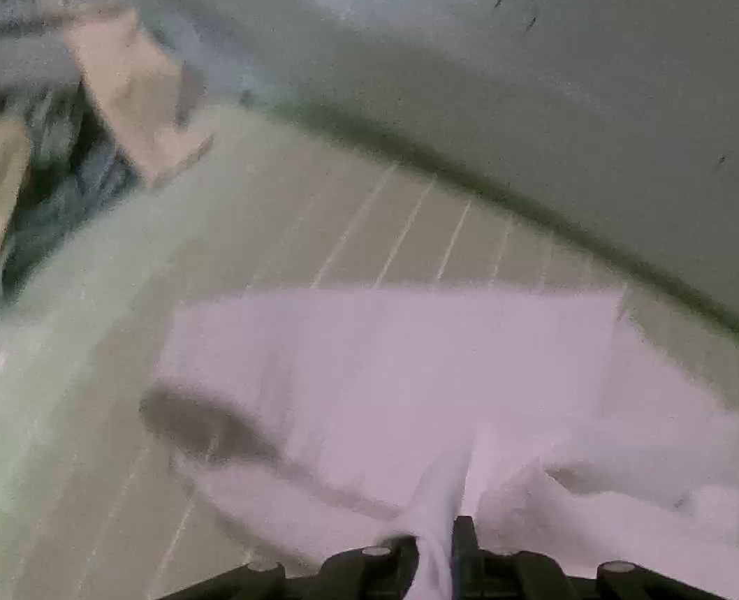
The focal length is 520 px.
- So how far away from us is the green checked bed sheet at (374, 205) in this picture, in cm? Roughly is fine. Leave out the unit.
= 40
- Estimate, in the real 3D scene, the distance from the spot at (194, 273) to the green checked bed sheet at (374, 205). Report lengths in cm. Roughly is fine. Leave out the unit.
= 15
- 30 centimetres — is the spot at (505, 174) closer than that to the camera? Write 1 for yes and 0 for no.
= 0
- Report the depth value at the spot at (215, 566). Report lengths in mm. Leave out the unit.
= 212
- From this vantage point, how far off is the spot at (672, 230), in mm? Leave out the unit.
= 344
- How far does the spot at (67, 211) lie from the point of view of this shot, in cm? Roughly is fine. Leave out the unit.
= 32
